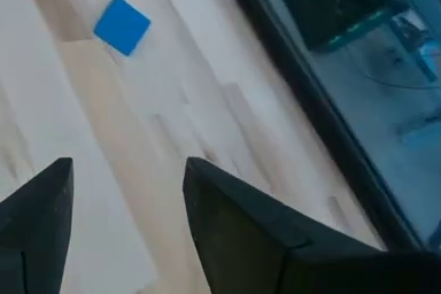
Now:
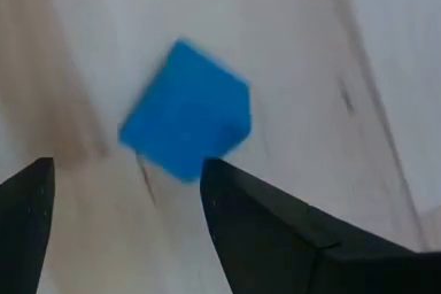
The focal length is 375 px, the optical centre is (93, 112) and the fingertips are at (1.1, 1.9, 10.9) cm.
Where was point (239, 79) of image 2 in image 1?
[146, 17]
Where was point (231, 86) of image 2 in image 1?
[142, 19]
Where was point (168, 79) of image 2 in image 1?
[114, 11]
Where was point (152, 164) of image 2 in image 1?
[110, 46]
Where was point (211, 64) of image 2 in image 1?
[133, 9]
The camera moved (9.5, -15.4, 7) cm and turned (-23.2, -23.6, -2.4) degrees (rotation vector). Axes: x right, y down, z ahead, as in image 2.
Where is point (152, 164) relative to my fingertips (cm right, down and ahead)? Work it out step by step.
Match in image 1: (110, 46)
Lens distortion: small
Without the rotation = (110, 46) rotated by (23.2, 23.6, 2.4) degrees = (308, -153)
Disparity in y = -153 - 164 = -317 px
Pixels from centre = -153 - 112 = -265 px
Depth = (focal length × move down - pixels from centre × move ahead) / disparity = (375 × (-15.4) - (-265) × 7) / (-317) = (-5775 - (-1855)) / (-317) = -3920 / (-317) = 12.4 cm
Right of the camera = (x - centre x) × depth / focal length = (152 - 93) × 12.4 / 375 = 2.0 cm
Down from the camera = (y - centre y) × depth / focal length = (164 - 112) × 12.4 / 375 = 1.7 cm
From the fingertips = (right, down, depth) - fingertips = (2.0, 1.7, 12.4) - (1.1, 1.9, 10.9) = (0.9, -0.2, 1.5) cm
Would the fingertips close on that exact spot? maybe
